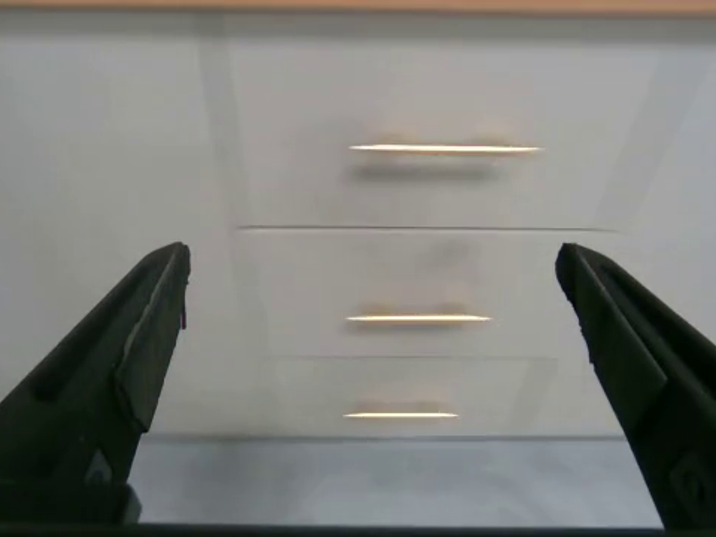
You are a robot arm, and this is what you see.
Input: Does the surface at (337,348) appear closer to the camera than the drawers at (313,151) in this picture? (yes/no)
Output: No
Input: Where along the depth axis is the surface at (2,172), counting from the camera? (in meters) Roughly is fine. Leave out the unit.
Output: 0.46
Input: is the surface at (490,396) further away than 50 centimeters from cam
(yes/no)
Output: Yes
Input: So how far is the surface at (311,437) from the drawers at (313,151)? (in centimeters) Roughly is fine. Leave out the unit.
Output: 62
